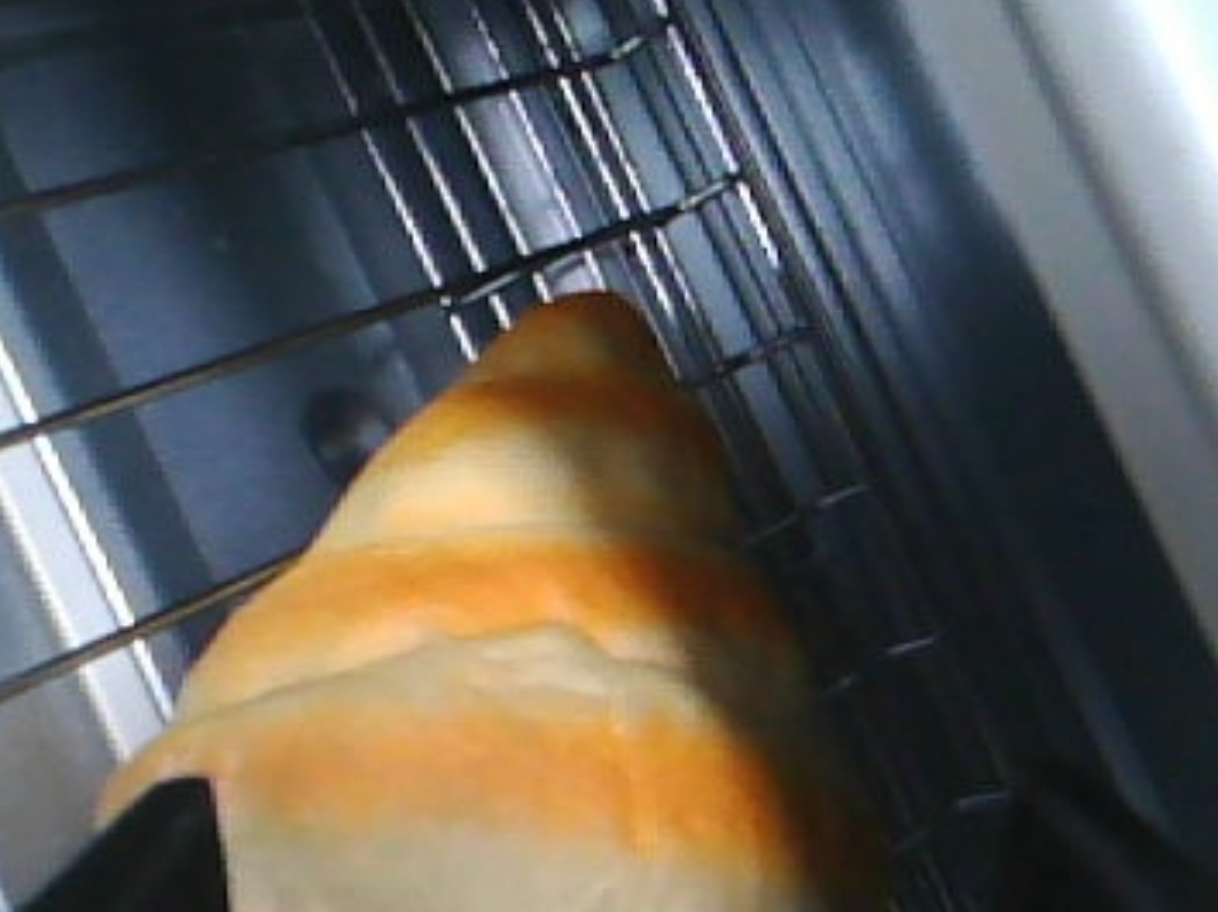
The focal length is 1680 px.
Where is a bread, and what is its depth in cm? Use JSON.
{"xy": [548, 851], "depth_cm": 13.8}
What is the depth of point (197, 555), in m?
0.225
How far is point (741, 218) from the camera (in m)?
0.304
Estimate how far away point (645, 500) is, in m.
0.174
